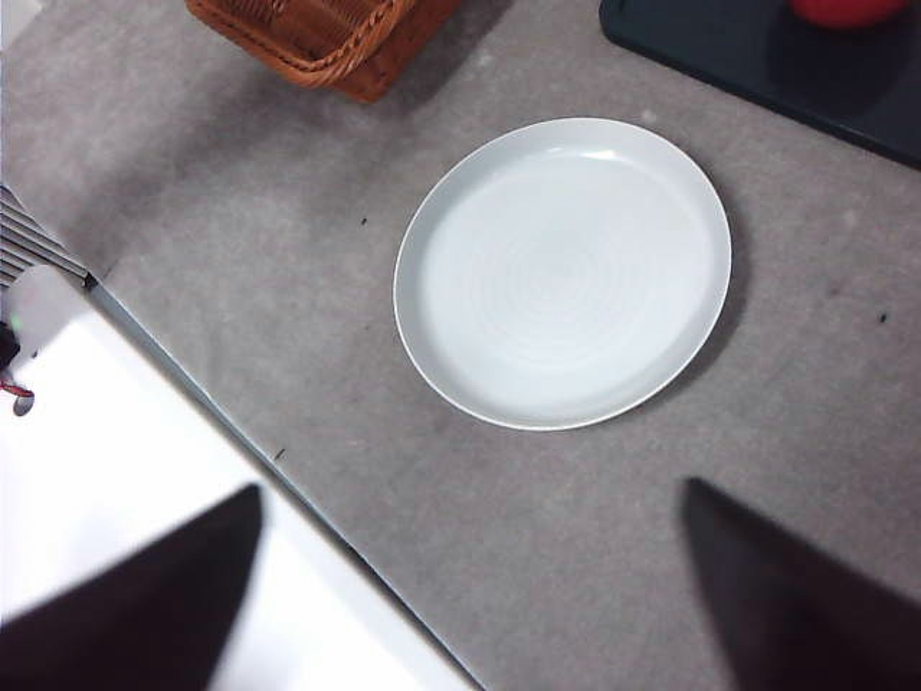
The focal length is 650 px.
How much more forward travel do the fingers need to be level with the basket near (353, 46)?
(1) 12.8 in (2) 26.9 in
1
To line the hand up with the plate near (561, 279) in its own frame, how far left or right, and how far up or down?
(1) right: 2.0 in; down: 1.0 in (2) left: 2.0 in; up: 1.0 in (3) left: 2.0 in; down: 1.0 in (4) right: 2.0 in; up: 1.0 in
1
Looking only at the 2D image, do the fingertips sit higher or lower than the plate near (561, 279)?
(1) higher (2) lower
2
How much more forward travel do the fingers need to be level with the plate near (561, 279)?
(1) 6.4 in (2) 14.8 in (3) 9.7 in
3
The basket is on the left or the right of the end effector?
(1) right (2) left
2
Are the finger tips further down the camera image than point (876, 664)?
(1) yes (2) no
2
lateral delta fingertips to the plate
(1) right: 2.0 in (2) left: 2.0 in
1
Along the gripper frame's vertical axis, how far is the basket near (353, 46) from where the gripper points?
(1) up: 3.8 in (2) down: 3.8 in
1
